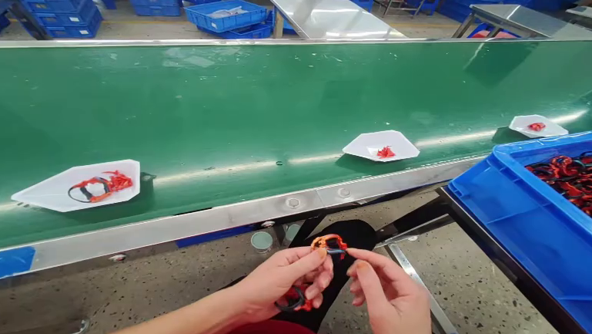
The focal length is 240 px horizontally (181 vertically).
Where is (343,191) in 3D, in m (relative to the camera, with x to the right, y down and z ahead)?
(0.071, 0.048, 0.360)

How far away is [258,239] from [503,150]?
75.2 centimetres

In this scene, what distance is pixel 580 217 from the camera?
0.254 meters

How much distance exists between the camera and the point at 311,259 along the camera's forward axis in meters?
0.271

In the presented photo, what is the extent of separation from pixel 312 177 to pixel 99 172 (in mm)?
299

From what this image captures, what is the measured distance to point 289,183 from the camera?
14.46 inches

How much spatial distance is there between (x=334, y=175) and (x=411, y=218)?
0.836 ft

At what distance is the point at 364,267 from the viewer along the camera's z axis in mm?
260

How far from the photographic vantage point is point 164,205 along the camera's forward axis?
0.335 metres

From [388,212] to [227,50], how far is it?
108.9cm

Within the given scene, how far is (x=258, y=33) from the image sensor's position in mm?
2165

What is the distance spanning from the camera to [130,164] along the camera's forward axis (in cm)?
34.0

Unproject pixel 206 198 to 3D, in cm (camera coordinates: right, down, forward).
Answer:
(-12.5, 5.9, 34.2)

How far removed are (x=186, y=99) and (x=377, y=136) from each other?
38.9 centimetres

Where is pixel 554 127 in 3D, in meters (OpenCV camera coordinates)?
(0.589, -0.120, 0.536)

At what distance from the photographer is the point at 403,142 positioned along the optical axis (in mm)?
428

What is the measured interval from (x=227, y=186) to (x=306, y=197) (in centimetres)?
11.7

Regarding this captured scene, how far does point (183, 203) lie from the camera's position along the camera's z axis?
0.336 m
